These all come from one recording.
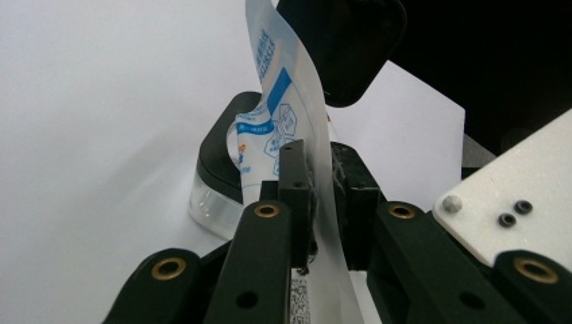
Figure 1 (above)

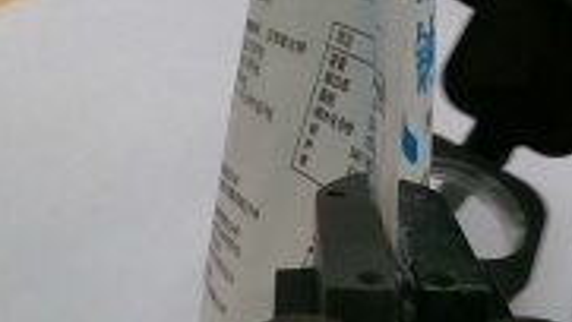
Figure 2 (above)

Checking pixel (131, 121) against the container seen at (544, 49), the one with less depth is the container seen at (544, 49).
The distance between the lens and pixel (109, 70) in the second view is 41.6 centimetres.
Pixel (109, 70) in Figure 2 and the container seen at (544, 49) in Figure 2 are 24.6 centimetres apart.
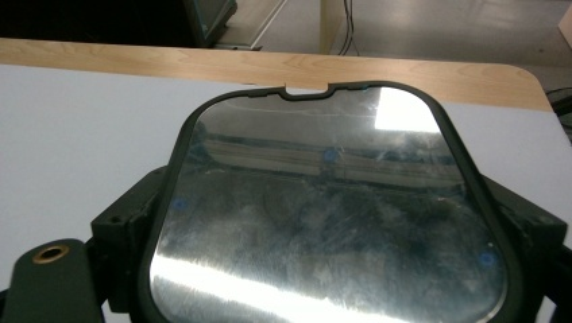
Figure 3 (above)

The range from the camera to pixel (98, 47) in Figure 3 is 36.6 centimetres.
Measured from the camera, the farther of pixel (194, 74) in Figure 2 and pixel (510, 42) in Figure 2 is pixel (194, 74) in Figure 2.
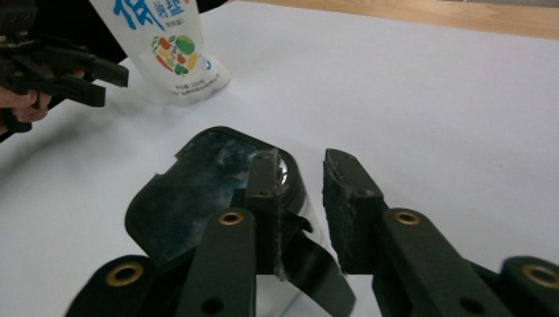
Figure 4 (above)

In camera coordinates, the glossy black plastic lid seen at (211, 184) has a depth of 14.0 centimetres.
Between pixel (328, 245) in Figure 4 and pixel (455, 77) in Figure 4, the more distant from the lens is pixel (455, 77) in Figure 4.
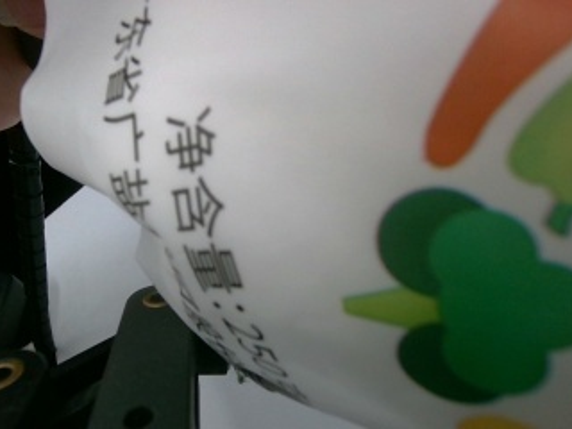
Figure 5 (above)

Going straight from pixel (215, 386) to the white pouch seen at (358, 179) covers 16.0 centimetres.
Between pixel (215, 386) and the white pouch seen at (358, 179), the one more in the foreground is the white pouch seen at (358, 179).
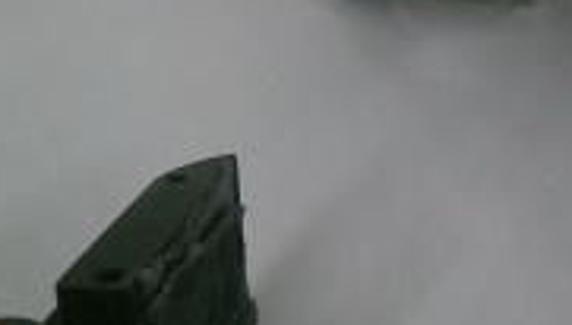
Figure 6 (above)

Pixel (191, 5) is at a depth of 16.4 centimetres.
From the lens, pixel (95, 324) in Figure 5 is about 24.3 centimetres away.
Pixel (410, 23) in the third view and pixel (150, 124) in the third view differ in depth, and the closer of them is pixel (150, 124) in the third view.
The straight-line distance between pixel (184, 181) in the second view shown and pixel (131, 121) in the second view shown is 5.1 centimetres.
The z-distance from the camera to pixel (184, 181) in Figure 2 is 36.6 centimetres.
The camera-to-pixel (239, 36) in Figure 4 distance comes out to 42.1 centimetres.
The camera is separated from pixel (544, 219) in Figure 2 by 29.3 centimetres.
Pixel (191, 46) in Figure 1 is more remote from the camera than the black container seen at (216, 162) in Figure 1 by 16.0 centimetres.
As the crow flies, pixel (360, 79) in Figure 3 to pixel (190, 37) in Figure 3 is 134.1 centimetres.
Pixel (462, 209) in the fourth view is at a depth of 18.1 centimetres.
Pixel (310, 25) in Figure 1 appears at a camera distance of 17.5 centimetres.
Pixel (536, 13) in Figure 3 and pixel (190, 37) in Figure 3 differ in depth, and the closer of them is pixel (190, 37) in Figure 3.
